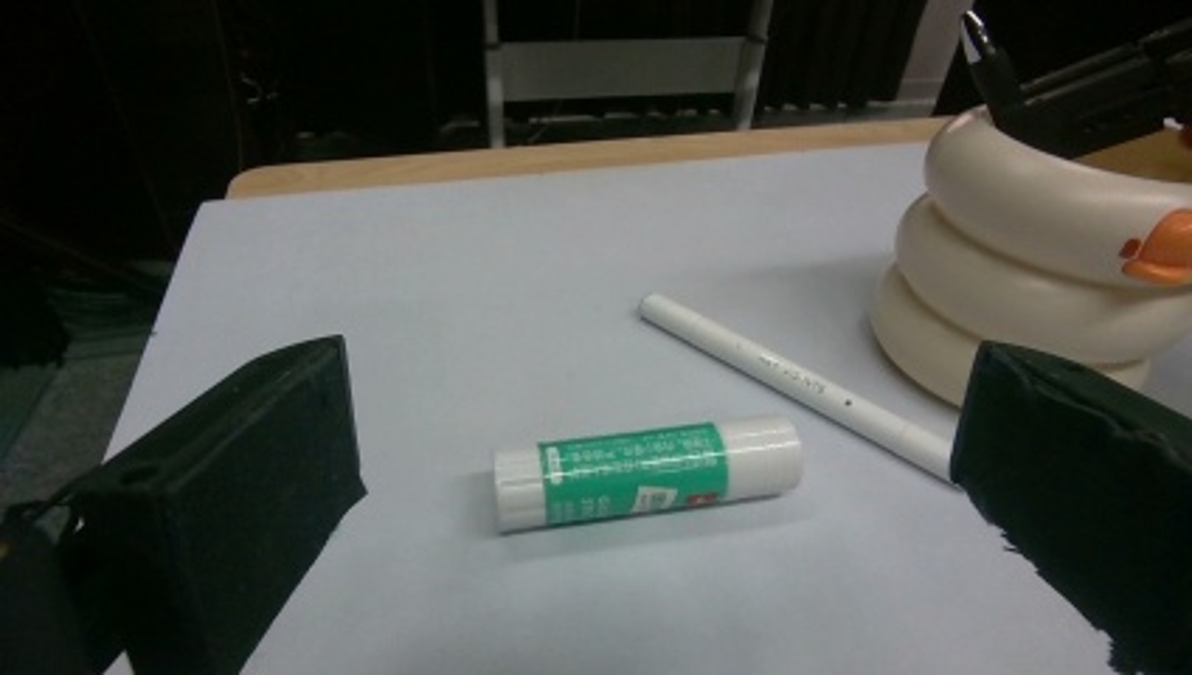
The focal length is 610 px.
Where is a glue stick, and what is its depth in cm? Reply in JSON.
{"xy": [569, 482], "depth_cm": 18.0}
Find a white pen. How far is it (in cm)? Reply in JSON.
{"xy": [825, 397], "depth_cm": 23.1}
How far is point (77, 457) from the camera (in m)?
0.992
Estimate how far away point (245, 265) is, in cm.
30.2
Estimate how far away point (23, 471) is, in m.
0.964
